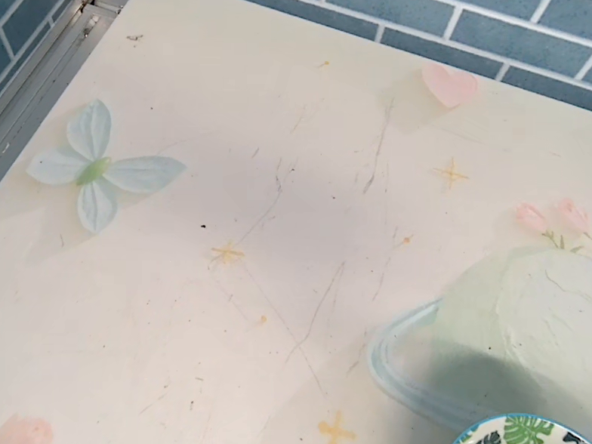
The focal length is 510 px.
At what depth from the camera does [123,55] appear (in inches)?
17.19

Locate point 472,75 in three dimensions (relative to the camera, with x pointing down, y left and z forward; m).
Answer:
(-0.130, -0.166, 0.477)

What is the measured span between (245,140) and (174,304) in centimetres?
13.8

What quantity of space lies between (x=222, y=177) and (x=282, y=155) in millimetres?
52

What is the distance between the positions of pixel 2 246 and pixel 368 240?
262mm

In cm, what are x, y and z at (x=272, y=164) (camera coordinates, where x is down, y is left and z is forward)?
(-4.3, 2.0, 40.5)

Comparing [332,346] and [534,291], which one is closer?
[332,346]

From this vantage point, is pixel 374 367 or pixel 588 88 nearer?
pixel 374 367

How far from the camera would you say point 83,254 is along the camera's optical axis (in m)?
0.355

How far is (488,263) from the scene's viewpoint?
0.392m

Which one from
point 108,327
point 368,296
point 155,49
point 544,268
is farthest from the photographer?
point 155,49

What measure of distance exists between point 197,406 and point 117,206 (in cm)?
14.7

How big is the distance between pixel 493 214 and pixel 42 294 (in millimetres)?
339

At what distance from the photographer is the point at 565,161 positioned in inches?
17.52

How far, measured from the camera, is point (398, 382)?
0.345 metres

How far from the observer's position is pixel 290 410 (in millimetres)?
329

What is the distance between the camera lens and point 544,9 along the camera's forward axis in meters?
0.430

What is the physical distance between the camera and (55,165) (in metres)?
0.381

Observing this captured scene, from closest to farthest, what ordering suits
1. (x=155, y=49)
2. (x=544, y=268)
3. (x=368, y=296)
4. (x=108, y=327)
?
1. (x=108, y=327)
2. (x=368, y=296)
3. (x=544, y=268)
4. (x=155, y=49)

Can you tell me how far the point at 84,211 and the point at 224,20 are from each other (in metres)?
0.218

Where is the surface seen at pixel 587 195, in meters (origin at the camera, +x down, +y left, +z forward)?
(-0.022, -0.244, 0.433)

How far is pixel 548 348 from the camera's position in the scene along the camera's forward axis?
1.211 feet

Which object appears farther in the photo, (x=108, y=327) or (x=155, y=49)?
(x=155, y=49)
